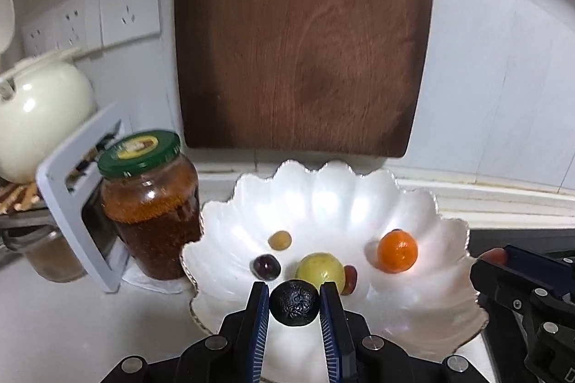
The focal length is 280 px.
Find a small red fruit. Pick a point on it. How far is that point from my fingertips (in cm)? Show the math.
Where the fingertips would meet: at (293, 291), depth ≈ 13.1 cm
Small red fruit: at (351, 277), depth ≈ 27.4 cm
Ahead = object depth − fingertip depth = 27.4 − 13.1 = 14.3 cm
Right of the fingertips ≈ 5.8 cm
Down from the fingertips ≈ 2.4 cm
Distance = √(ahead² + right² + down²) = √(14.3² + 5.8² + 2.4²) = 15.6 cm
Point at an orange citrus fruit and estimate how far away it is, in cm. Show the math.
Pixel: (398, 252)
Edge pixels: (393, 274), (400, 229)
Apparent size = √((400 − 393)² + (274 − 229)²) = 46 px
Actual size ≈ 4.8 cm
Distance from the camera = focal length × actual size / apparent size = 280 × 4.8 / 46 = 29.2 cm
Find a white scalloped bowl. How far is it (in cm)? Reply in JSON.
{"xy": [430, 310], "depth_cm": 24.7}
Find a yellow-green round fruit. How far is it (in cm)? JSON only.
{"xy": [320, 269], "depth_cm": 24.6}
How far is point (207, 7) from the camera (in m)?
0.215
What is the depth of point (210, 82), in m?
0.269
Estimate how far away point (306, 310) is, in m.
0.116
